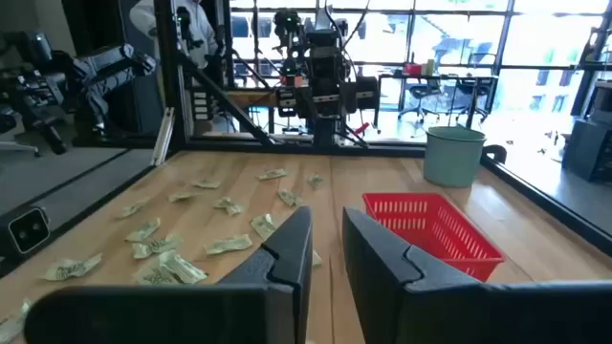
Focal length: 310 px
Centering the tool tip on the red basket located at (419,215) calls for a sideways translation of 0.149m right.
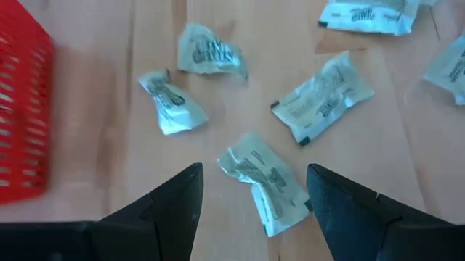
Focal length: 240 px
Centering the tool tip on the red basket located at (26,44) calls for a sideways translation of 0.150m left.
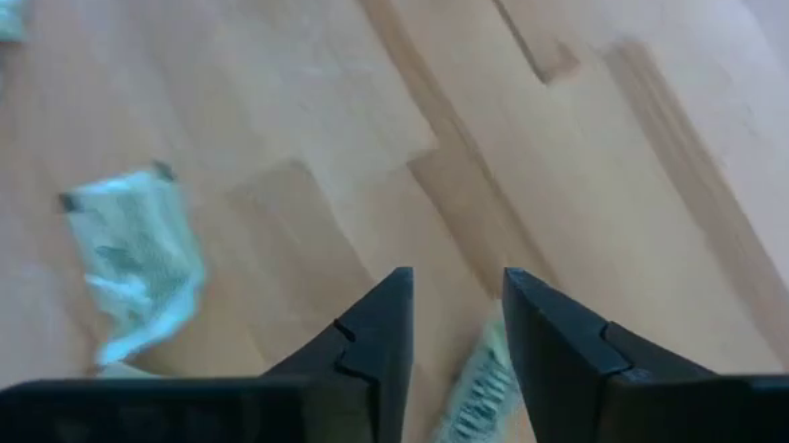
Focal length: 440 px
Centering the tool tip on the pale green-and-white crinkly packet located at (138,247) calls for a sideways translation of 0.105m left.
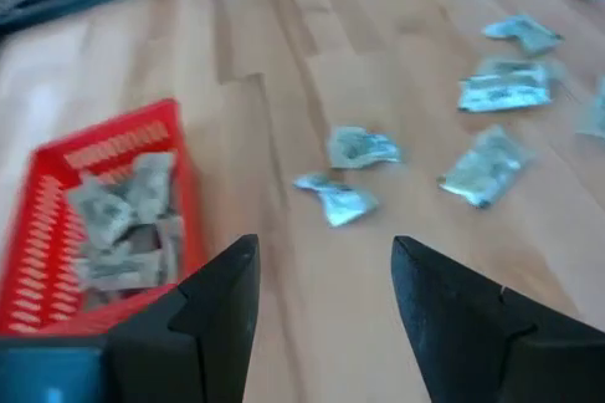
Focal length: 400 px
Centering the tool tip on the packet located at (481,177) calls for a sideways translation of 0.106m right.
